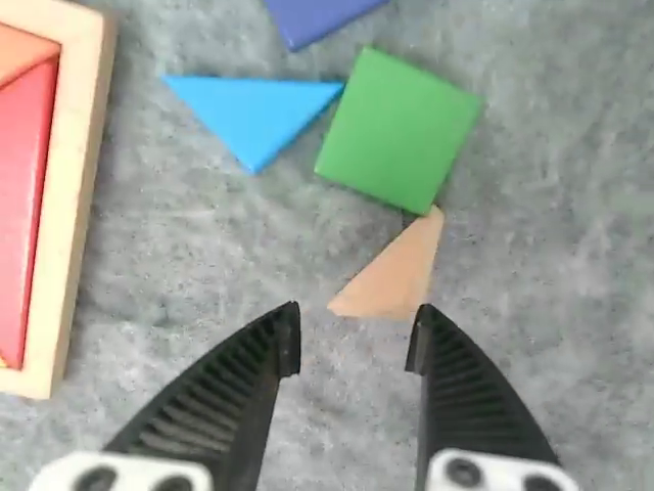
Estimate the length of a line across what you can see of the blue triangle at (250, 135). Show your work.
Actual span ~ 2.4 cm
Endpoints: (249, 171), (253, 79)
Span in the image = sqrt((253 - 249)**2 + (171 - 79)**2) = 92 px
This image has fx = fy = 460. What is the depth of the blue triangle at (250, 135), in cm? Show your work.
Depth = focal length * actual span / span in the image = 460 * 2.4 / 92 = 12.0 cm
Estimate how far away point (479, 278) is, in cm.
15.1
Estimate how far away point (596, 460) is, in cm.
17.6
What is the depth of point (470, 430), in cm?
8.5
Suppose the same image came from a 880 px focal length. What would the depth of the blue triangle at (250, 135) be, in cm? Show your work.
Depth = focal length * actual span / span in the image = 880 * 2.4 / 92 = 23.0 cm
